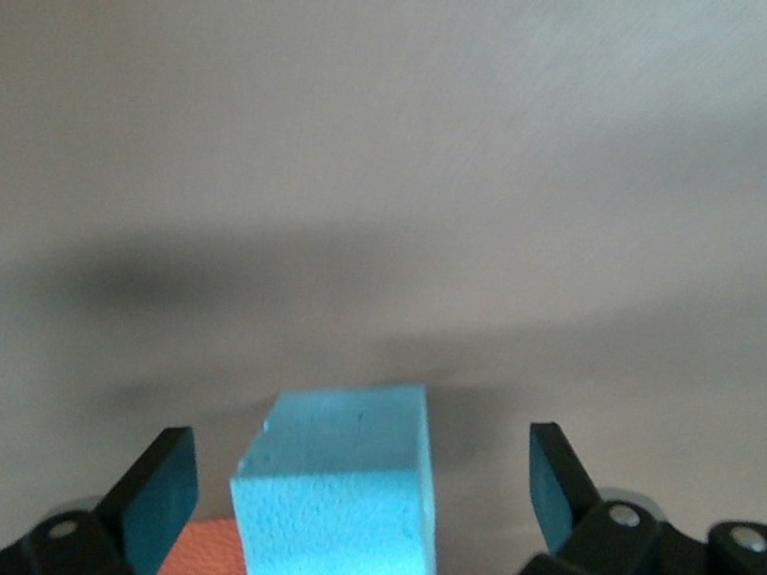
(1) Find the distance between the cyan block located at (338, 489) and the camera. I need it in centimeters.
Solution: Around 16.6 centimeters.
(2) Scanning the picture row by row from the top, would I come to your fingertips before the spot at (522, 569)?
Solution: Yes.
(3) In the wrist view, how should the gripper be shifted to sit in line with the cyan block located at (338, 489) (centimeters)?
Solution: Adjust 0.8 centimeters left and 1.8 centimeters down.
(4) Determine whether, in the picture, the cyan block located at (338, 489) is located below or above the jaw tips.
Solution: In the picture, the cyan block located at (338, 489) is below the jaw tips.
